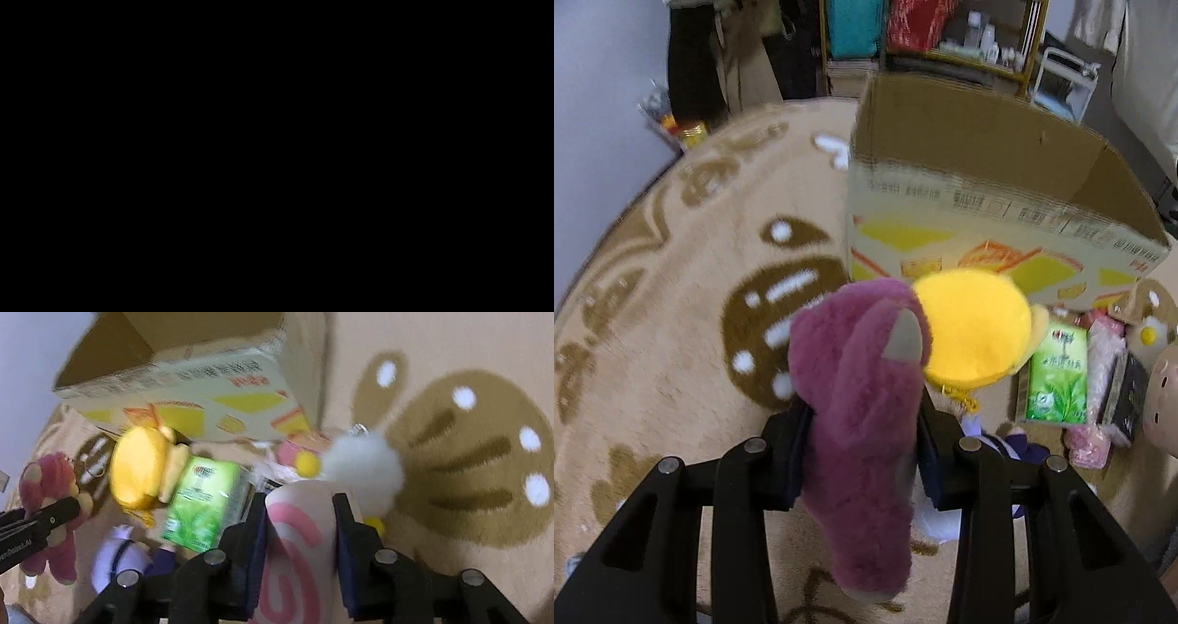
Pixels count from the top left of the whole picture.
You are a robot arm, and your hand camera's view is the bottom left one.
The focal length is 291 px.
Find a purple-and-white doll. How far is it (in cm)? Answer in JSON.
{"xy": [122, 558], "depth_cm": 18.3}
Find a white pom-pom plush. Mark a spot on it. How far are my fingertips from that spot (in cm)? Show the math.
Where the fingertips would meet: pixel (302, 507), depth ≈ 12.9 cm
White pom-pom plush: pixel (364, 468), depth ≈ 17.2 cm
Ahead = object depth - fingertip depth = 17.2 - 12.9 = 4.3 cm
Right of the fingertips ≈ 3.8 cm
Down from the fingertips ≈ -1.2 cm
Straight-line distance = sqrt(ahead^2 + right^2 + down^2) = sqrt(4.3^2 + 3.8^2 + (-1.2)^2) = 5.9 cm
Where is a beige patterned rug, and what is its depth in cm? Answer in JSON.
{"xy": [488, 351], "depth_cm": 24.3}
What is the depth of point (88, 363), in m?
0.254
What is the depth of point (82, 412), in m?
0.239
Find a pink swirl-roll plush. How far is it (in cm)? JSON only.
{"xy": [291, 581], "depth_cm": 9.8}
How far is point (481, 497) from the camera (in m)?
0.180
